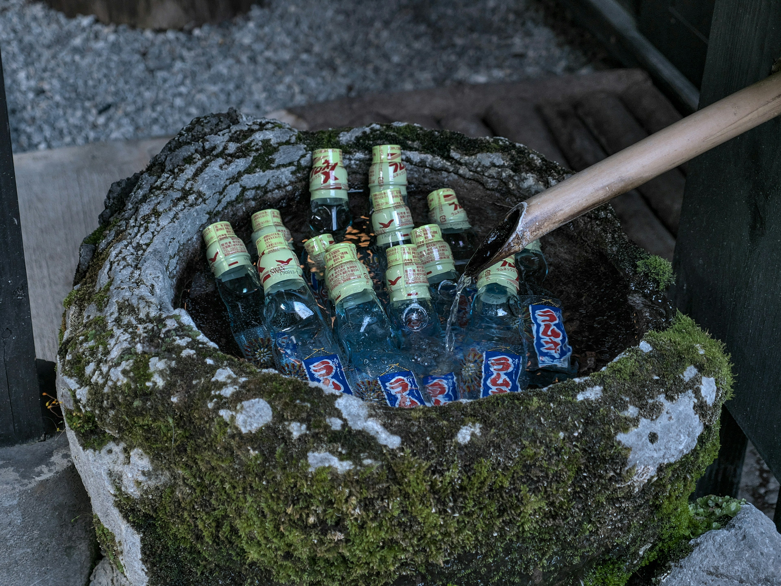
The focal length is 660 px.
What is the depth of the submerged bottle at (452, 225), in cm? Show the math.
Edges: (431, 192), (468, 260)
Physical size ≈ 27.1 cm
Size in pixels = sqrt((468 - 431)^2 + (260 - 192)^2) = 77 px
Depth = focal length * physical size / size in pixels = 660 * 27.1 / 77 = 232.3 cm
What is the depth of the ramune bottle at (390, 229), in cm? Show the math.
Edges: (373, 193), (385, 268)
Physical size ≈ 25.9 cm
Size in pixels = sqrt((385 - 373)^2 + (268 - 193)^2) = 76 px
Depth = focal length * physical size / size in pixels = 660 * 25.9 / 76 = 224.9 cm
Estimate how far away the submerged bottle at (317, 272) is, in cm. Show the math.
Edges: (328, 233), (327, 319)
Physical size ≈ 29.2 cm
Size in pixels = sqrt((328 - 327)^2 + (319 - 233)^2) = 86 px
Depth = focal length * physical size / size in pixels = 660 * 29.2 / 86 = 224.1 cm
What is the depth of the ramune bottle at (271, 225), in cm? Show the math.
Edges: (250, 236), (291, 237)
Physical size ≈ 13.3 cm
Size in pixels = sqrt((291 - 250)^2 + (237 - 236)^2) = 41 px
Depth = focal length * physical size / size in pixels = 660 * 13.3 / 41 = 214.1 cm
